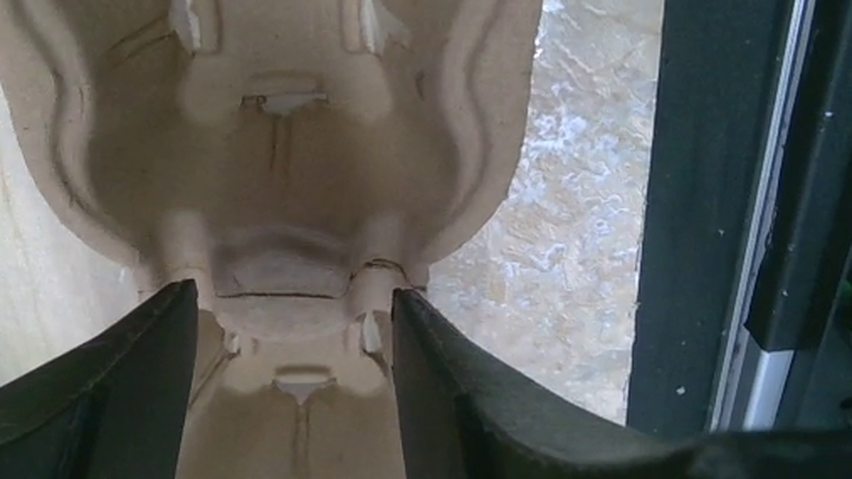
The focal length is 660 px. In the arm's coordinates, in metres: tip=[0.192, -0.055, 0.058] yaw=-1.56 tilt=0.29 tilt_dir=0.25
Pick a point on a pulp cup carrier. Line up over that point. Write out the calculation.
Pulp cup carrier: at (261, 106)
Spot straight below the gripper: (295, 290)
Error right in the image ≈ -0.014 m
Error up in the image ≈ 0.025 m
Image right, in the arm's axes = (cos(yaw), sin(yaw)) = (cos(-1.56), sin(-1.56)) = (0.011, -1.000)
Image up, in the arm's axes = (-sin(yaw), cos(yaw)) = (1.000, 0.011)
Move = error right * image right + error up * image up = -0.014 * (0.011, -1.000) + 0.025 * (1.000, 0.011) = (0.025, 0.014) m
Target = tip + move = (0.192, -0.055) + (0.025, 0.014) = (0.217, -0.041) m
Length of the move = sqrt(0.025^2 + 0.014^2) = 0.029 m
Already lined up (within 0.02 m)? 0.029 >= 0.02, so no
